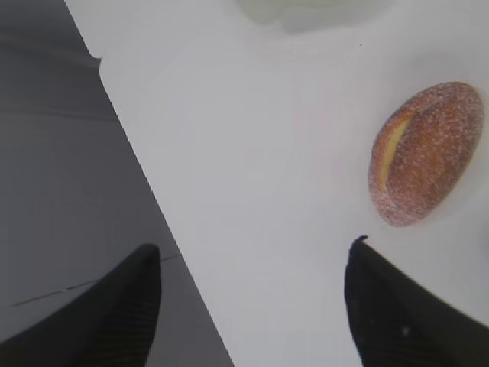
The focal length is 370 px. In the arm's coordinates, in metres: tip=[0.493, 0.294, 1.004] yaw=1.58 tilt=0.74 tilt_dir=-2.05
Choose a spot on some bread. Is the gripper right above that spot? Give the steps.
Bread: pixel (425, 145)
Going straight down, the gripper lands at: (418, 208)
Gap right in the image ≈ 0.005 m
Gap up in the image ≈ 0.044 m
Image right, in the arm's axes = (cos(yaw), sin(yaw)) = (cos(1.58), sin(1.58)) = (-0.009, 1.000)
Image up, in the arm's axes = (-sin(yaw), cos(yaw)) = (-1.000, -0.009)
Move = gap right × image right + gap up × image up = 0.005 × (-0.009, 1.000) + 0.044 × (-1.000, -0.009) = (-0.044, 0.005) m
Target = tip + move = (0.493, 0.294) + (-0.044, 0.005) = (0.449, 0.299) m
Length of the move = √((-0.044)² + 0.005²) = 0.044 m
Lined up (within 0.02 m)? 0.044 ≥ 0.02, so no
